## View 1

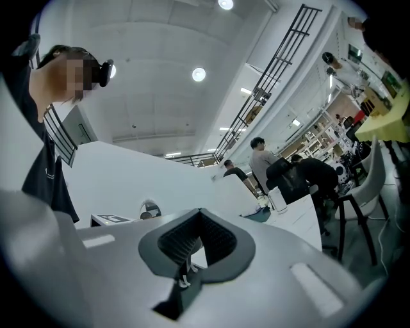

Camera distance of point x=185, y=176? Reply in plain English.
Maybe 2.7m.
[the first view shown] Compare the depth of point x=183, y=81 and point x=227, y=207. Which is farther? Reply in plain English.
Point x=183, y=81 lies farther out.
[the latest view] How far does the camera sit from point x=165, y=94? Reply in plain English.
Roughly 3.5m.
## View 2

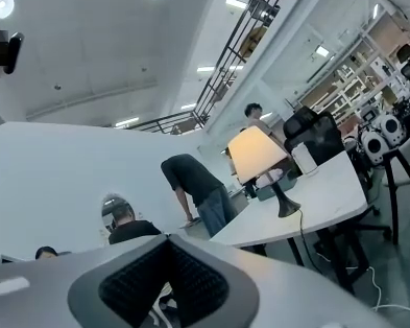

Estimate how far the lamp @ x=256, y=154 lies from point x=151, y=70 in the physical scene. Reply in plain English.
Estimated: 5.6m.
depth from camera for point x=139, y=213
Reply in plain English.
2.1m from the camera.
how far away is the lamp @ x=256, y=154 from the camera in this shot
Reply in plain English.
It's roughly 0.6m from the lens.
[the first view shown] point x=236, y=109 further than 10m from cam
no
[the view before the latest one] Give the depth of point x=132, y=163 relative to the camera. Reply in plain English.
About 2.2m from the camera.
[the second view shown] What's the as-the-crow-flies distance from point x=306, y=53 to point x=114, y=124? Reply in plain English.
About 6.5m.
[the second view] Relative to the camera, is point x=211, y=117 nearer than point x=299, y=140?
no
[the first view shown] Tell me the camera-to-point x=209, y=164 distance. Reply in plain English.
5.1m, roughly.
